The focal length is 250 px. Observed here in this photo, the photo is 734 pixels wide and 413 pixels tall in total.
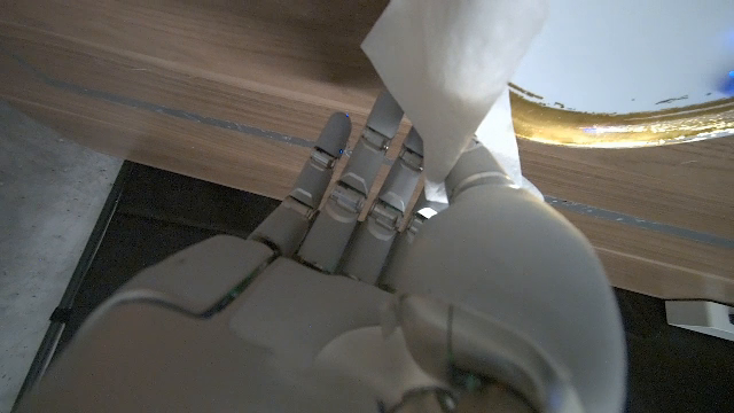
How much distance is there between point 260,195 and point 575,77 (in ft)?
1.82

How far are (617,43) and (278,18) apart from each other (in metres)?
0.20

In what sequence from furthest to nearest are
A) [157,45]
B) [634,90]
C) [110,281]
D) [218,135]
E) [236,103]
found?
1. [110,281]
2. [218,135]
3. [236,103]
4. [157,45]
5. [634,90]

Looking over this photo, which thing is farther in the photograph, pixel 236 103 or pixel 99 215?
pixel 99 215

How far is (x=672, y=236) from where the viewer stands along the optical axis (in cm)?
30.5

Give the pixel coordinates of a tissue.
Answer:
[452,69]

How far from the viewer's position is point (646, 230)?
305 millimetres

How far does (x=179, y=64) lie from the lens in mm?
244

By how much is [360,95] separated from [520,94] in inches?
4.81

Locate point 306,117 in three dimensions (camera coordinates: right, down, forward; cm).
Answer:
(-6.8, -9.6, 26.9)

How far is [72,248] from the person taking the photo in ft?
1.89

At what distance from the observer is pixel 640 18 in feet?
0.41

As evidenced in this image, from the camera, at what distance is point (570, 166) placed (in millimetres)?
238

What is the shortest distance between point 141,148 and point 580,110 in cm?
65.5

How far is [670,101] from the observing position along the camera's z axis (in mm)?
154

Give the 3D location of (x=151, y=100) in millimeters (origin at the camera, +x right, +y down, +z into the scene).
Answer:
(-271, -131, 315)

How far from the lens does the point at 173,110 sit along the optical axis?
0.33 metres

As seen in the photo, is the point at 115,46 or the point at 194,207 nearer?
the point at 115,46
